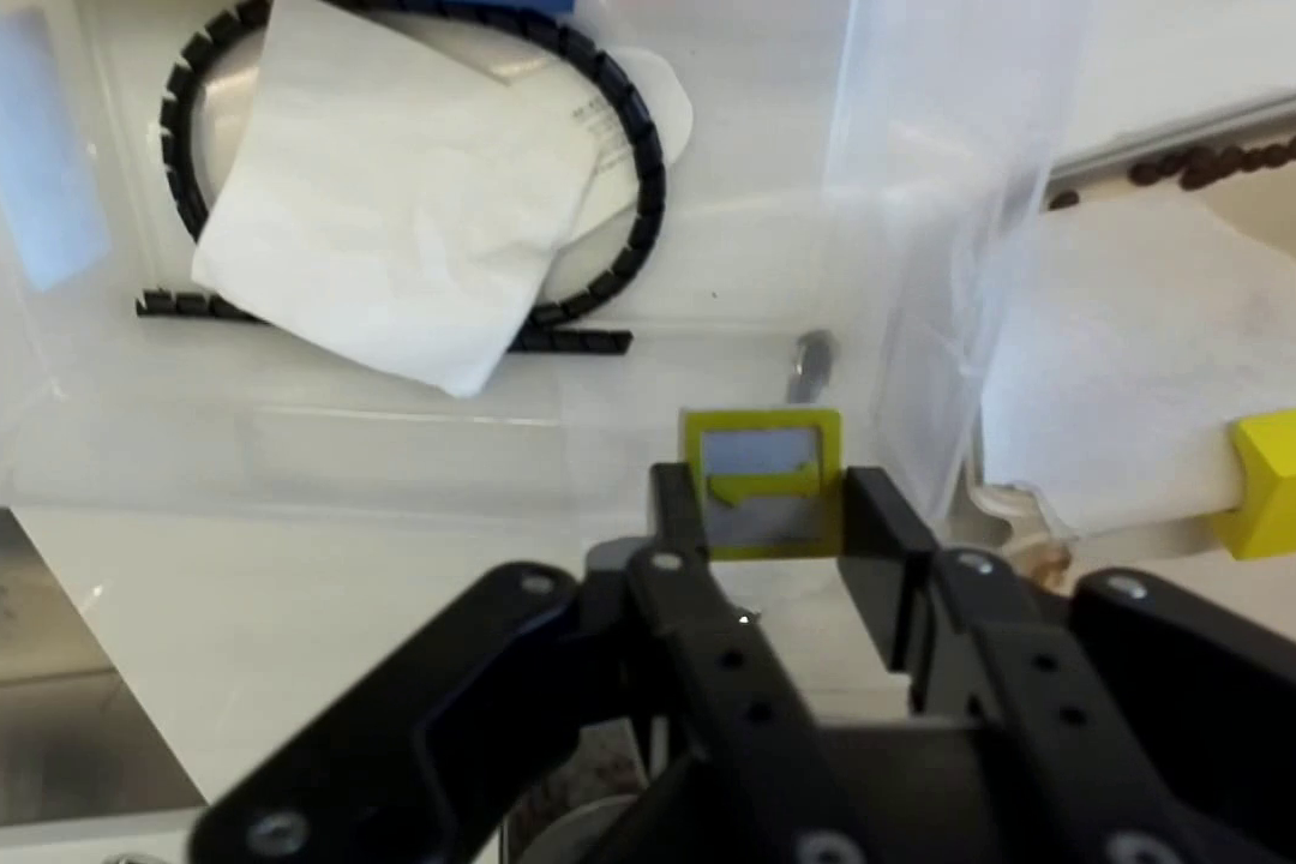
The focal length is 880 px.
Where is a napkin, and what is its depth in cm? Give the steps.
Pixel: (395, 205)
Edge pixels: (245, 136), (544, 275)
Apparent span = √((544 − 245)² + (275 − 136)²) = 330 px
Real span ≈ 12.2 cm
Distance = focal length × real span / apparent span = 880 × 12.2 / 330 = 32.5 cm
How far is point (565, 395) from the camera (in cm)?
38.5
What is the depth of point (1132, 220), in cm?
33.7
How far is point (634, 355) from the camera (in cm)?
37.4
